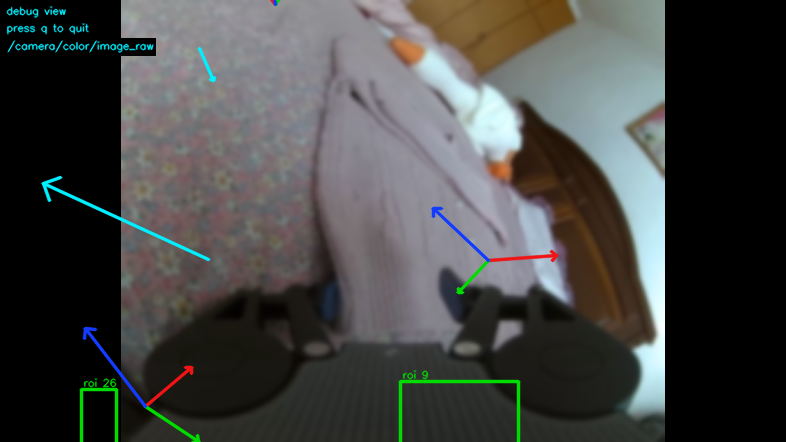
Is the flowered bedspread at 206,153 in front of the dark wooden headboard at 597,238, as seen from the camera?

yes

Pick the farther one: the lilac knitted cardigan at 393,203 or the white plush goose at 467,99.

the white plush goose

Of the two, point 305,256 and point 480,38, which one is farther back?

point 480,38

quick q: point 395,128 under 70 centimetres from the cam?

yes

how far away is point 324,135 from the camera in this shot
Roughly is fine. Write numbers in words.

twenty centimetres

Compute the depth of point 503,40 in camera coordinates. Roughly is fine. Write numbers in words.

two hundred thirty-one centimetres

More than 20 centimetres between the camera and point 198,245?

no

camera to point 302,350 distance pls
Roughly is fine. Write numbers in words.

six centimetres

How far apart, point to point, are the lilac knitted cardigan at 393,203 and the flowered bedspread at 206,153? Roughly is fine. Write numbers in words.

sixteen centimetres

